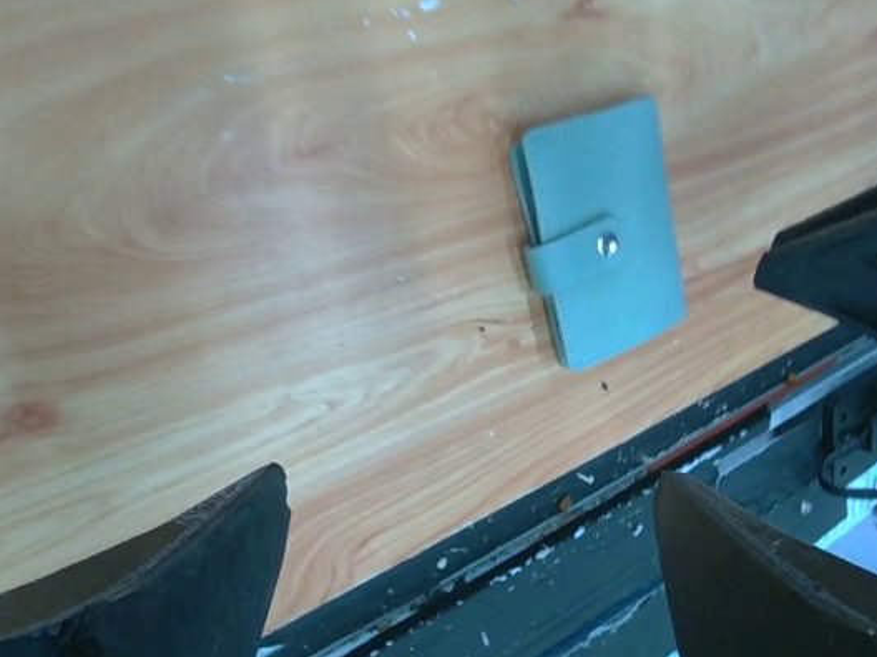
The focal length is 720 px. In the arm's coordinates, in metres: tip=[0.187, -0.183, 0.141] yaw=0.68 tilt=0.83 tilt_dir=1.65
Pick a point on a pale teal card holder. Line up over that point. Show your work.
Pale teal card holder: pixel (588, 161)
Where the gripper would land: (272, 371)
Gap right in the picture ~ 0.131 m
Gap up in the picture ~ 0.079 m
Picture right, in the arm's axes = (cos(yaw), sin(yaw)) = (cos(0.68), sin(0.68)) = (0.778, 0.629)
Picture up, in the arm's axes = (-sin(yaw), cos(yaw)) = (-0.629, 0.778)
Move = gap right * picture right + gap up * picture up = 0.131 * (0.778, 0.629) + 0.079 * (-0.629, 0.778) = (0.052, 0.144) m
New position = tip + move = (0.187, -0.183) + (0.052, 0.144) = (0.239, -0.039) m
Length of the move = sqrt(0.052**2 + 0.144**2) = 0.153 m
Lined up before moving (within 0.02 m)? 0.153 >= 0.02, so no
